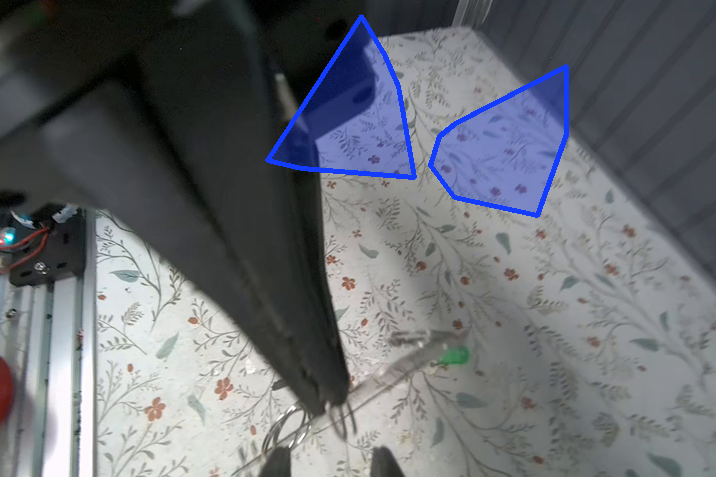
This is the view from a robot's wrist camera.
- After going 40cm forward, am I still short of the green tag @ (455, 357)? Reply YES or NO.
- NO.
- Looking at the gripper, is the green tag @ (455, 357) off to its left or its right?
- Right.
